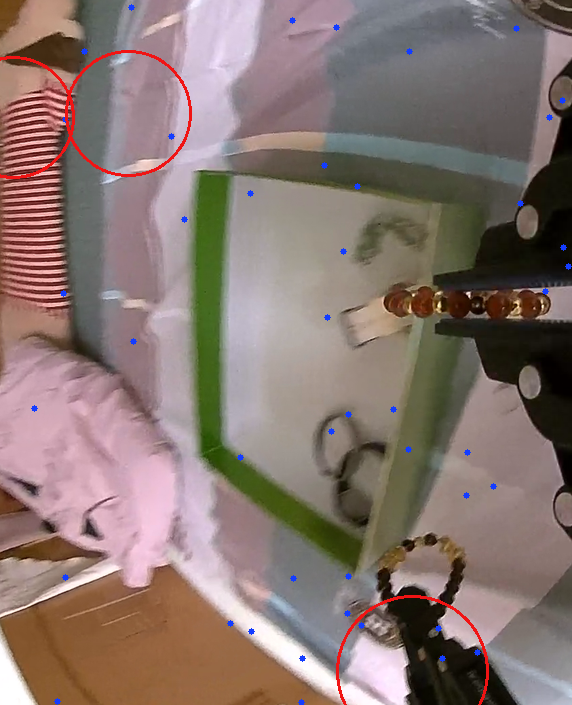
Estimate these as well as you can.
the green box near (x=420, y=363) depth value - 215 millimeters
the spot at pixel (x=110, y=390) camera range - 701 millimeters
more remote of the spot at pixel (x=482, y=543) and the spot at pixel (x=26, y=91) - The spot at pixel (x=26, y=91)
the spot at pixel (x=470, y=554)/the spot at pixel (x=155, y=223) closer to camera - The spot at pixel (x=470, y=554)
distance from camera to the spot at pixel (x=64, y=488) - 644 millimeters
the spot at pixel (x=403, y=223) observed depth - 262 millimeters
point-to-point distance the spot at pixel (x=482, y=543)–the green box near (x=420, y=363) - 185 millimeters
